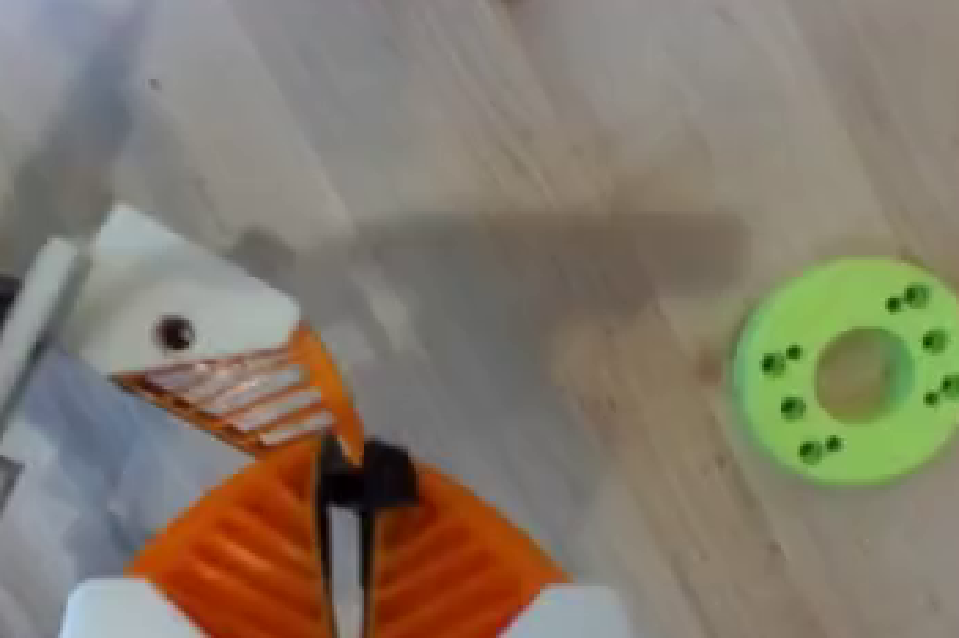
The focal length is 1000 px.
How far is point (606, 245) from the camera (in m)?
0.401
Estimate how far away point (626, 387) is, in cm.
41.2
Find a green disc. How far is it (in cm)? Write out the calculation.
Position in the image: (883, 297)
Edge pixels: (854, 261), (854, 483)
Apparent span = 483 − 261 = 222 px
Real span ≈ 8.6 cm
Depth = focal length × real span / apparent span = 1000 × 8.6 / 222 = 38.7 cm
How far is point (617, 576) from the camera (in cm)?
42.8
